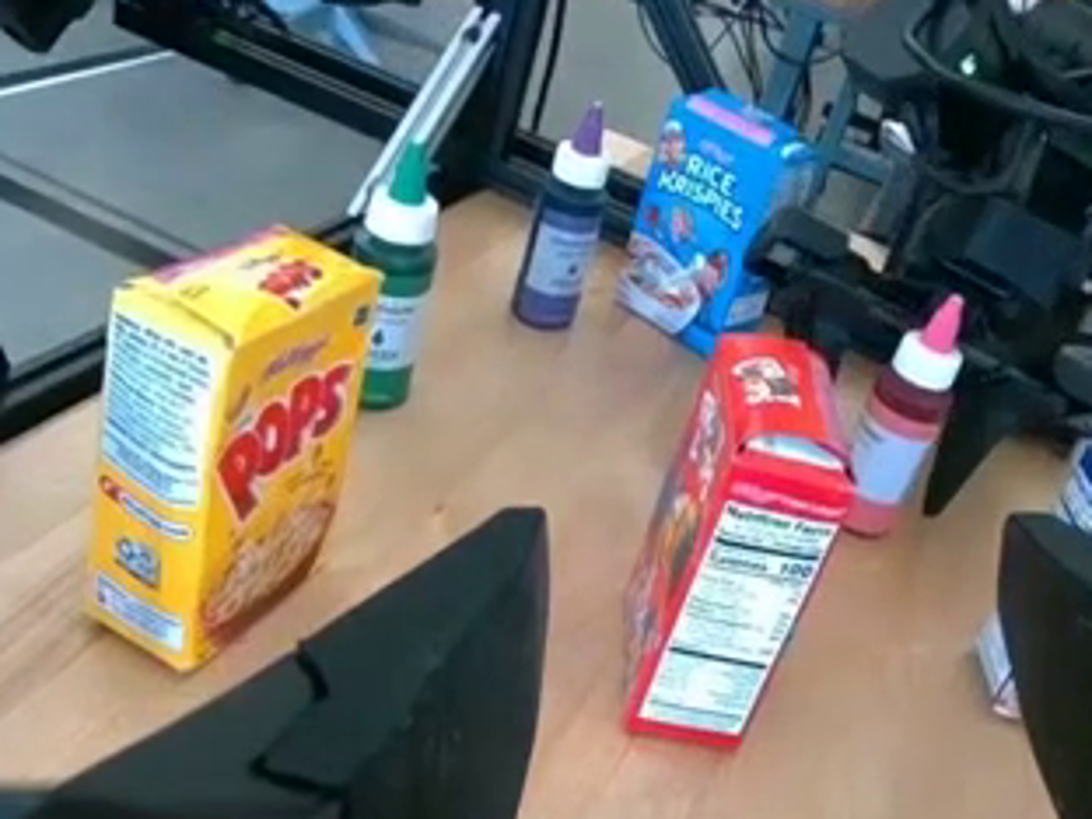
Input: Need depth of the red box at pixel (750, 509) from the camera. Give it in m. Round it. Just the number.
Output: 0.34
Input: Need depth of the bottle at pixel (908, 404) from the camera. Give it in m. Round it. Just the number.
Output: 0.49
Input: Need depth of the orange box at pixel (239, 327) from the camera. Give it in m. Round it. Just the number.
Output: 0.30
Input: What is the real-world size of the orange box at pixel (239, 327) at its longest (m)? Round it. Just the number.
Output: 0.13
